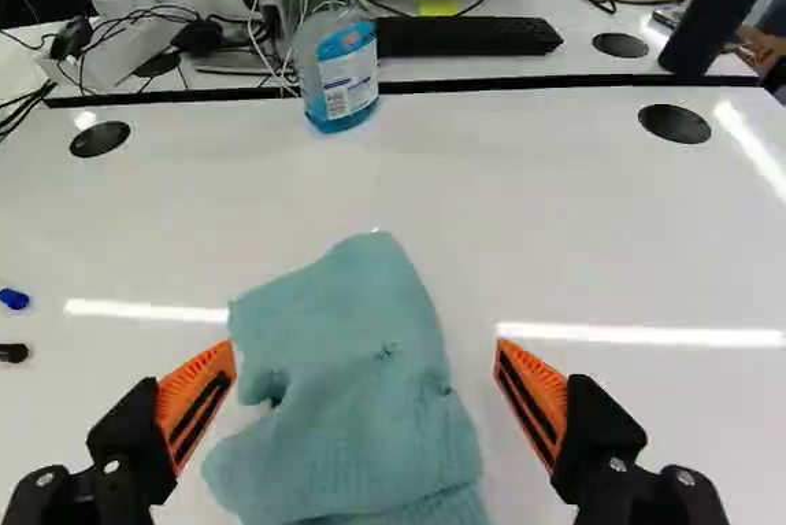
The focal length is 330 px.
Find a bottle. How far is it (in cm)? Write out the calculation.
Location: (334, 40)
Endpoints: (295, 35), (374, 30)
Size in pixels = √((374 − 295)² + (35 − 30)²) = 79 px
Real size ≈ 9.6 cm
Distance = focal length × real size ÷ size in pixels = 330 × 9.6 ÷ 79 = 40.1 cm
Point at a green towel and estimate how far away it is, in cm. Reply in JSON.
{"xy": [349, 485], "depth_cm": 19.5}
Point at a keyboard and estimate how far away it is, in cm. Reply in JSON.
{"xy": [404, 36], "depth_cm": 54.6}
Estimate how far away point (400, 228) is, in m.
0.363
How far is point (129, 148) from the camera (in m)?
0.478
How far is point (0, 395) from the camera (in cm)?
28.3
